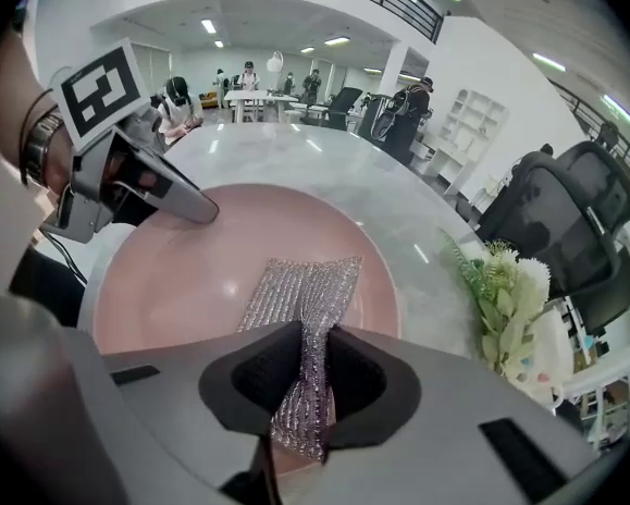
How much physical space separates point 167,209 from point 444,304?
31.8cm

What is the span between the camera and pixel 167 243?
13.9 cm

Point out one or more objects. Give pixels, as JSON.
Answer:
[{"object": "silvery mesh scrubber", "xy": [303, 297]}]

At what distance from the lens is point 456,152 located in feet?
6.793

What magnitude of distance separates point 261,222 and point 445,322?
251 mm

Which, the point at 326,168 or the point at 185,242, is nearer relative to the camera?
the point at 185,242

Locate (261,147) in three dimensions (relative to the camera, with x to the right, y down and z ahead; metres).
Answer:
(-0.126, -0.246, 0.336)

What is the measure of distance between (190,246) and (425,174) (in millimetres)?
3718

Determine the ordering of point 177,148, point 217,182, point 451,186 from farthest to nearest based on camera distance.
1. point 451,186
2. point 177,148
3. point 217,182

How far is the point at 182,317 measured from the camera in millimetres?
117

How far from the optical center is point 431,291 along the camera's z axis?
18.5 centimetres

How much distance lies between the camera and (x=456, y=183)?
2.228 m

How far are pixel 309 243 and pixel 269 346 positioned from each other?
0.125 meters

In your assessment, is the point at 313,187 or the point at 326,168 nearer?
the point at 313,187

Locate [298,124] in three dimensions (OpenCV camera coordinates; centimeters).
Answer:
(-6.4, -49.4, 53.5)

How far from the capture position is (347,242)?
17.7 centimetres

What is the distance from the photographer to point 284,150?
34.4 centimetres

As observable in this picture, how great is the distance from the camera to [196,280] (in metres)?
0.137
